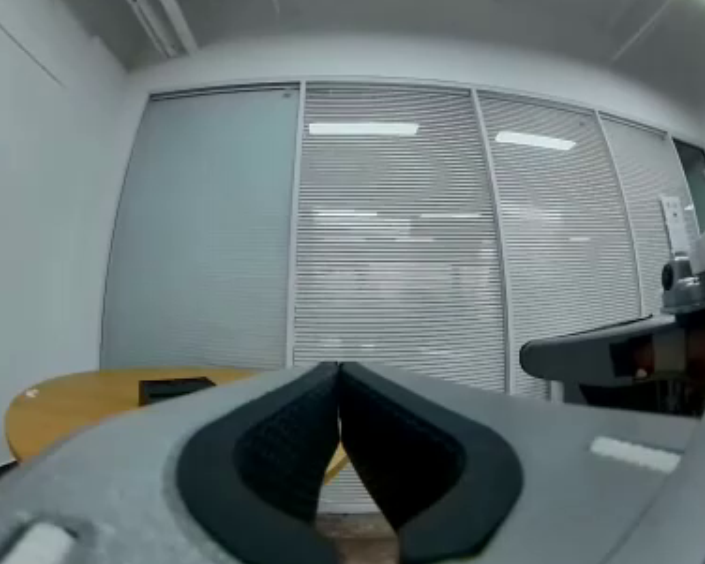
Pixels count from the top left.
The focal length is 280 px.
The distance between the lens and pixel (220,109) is 57.0 inches.
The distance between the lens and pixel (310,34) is 60.0 inches.
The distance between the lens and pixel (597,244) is 60.8 inches.
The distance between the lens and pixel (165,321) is 52.3 inches.
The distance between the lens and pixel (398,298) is 56.2 inches.
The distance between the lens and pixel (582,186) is 61.9 inches.
